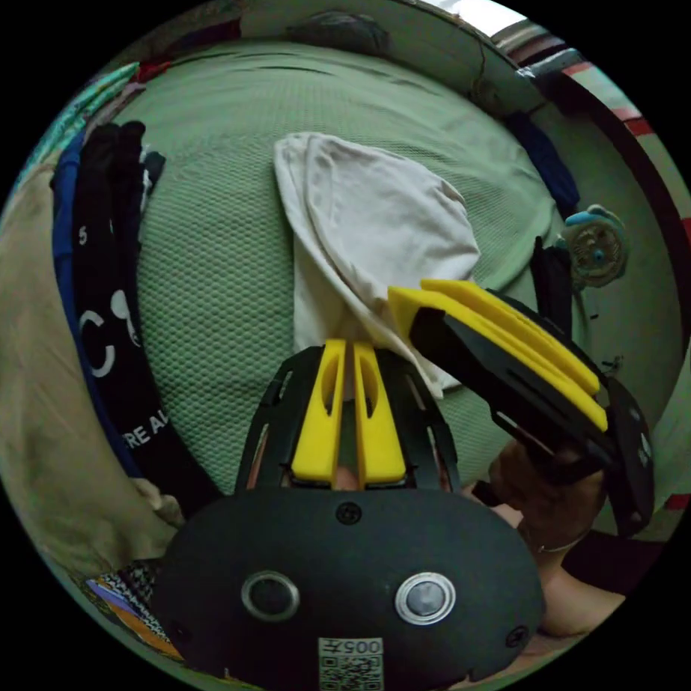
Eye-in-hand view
(1) Estimate the camera's range to pixel (466, 247). Tell me briefly.
Solution: From the lens, pixel (466, 247) is about 28.9 cm away.
(2) Depth estimate for pixel (406, 279), please. Tell me briefly.
Solution: Pixel (406, 279) is at a depth of 25.9 cm.
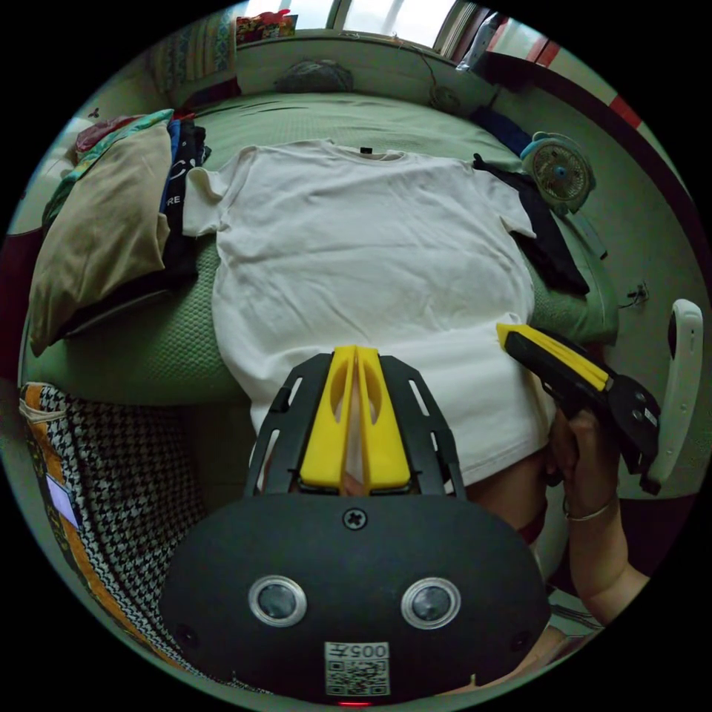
(3) Estimate the camera's range to pixel (314, 544). Tell me briefly.
Solution: From the lens, pixel (314, 544) is about 4.1 cm away.
(4) Depth estimate for pixel (345, 329), please. Tell me briefly.
Solution: Pixel (345, 329) is at a depth of 27.9 cm.
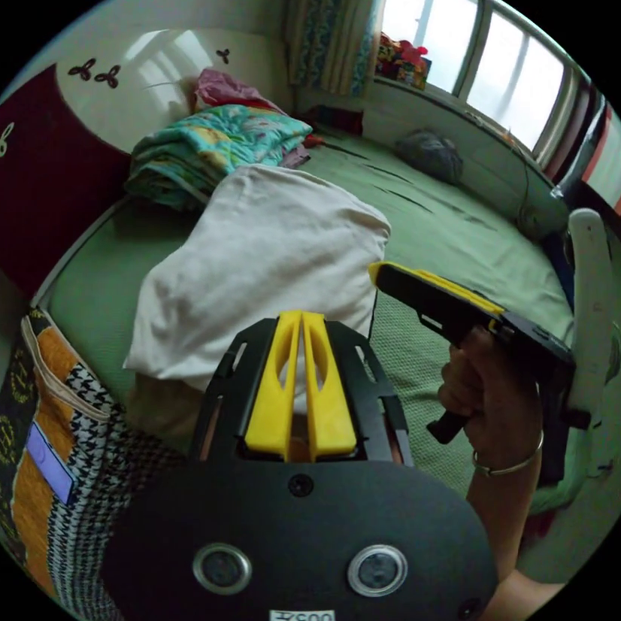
(5) Estimate the camera's range to pixel (422, 458). Tell me briefly.
Solution: From the lens, pixel (422, 458) is about 33.7 cm away.
(6) Depth estimate for pixel (369, 304), please. Tell me briefly.
Solution: Pixel (369, 304) is at a depth of 32.3 cm.
